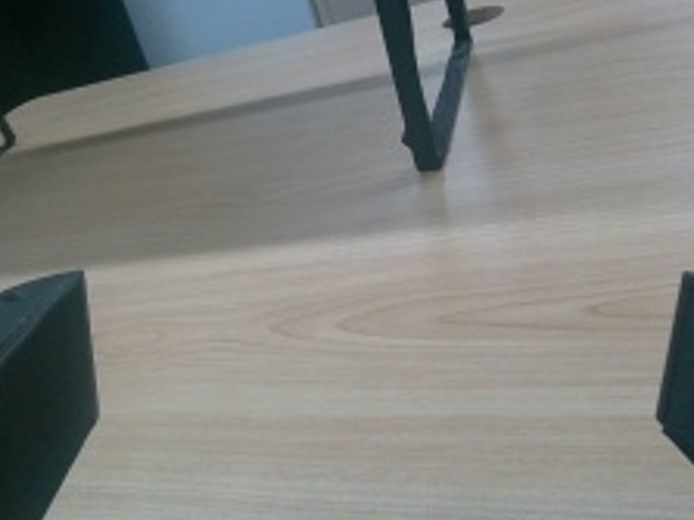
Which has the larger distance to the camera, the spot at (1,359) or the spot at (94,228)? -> The spot at (94,228) is further away.
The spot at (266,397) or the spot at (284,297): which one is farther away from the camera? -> The spot at (284,297) is deeper.
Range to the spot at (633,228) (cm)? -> About 27.2 centimeters.
